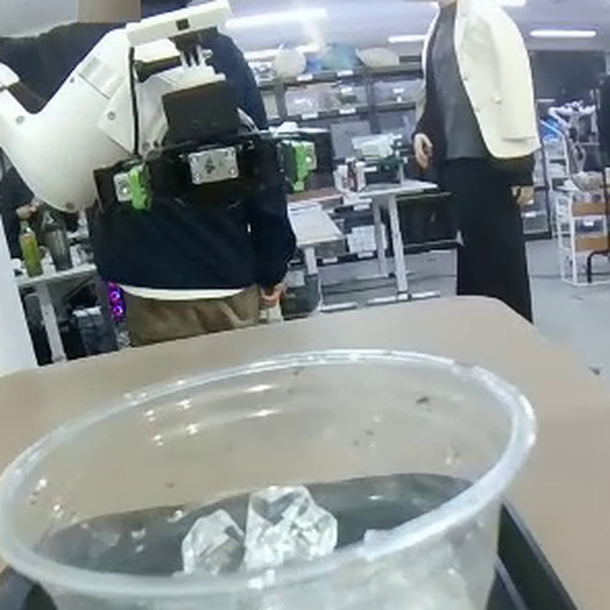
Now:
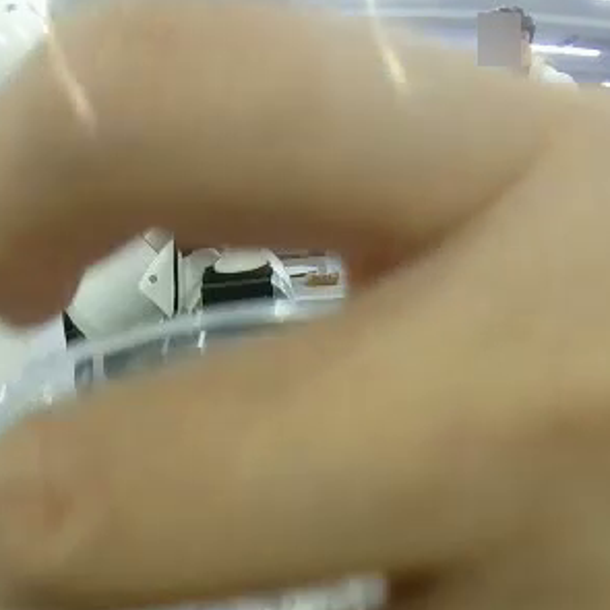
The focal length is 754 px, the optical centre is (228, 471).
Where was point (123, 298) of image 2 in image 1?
[78, 149]
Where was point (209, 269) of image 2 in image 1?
[167, 95]
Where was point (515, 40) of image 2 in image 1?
out of view
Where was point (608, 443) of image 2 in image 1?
out of view
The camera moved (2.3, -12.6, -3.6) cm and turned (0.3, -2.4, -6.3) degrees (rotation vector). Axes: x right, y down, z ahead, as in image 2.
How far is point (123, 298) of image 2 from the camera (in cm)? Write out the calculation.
In image 1: (78, 149)
Lens distortion: too large to triangulate
Estimated depth ≈ 62.9 cm
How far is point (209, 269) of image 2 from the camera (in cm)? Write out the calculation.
In image 1: (167, 95)
Lens distortion: too large to triangulate
Estimated depth ≈ 56.0 cm
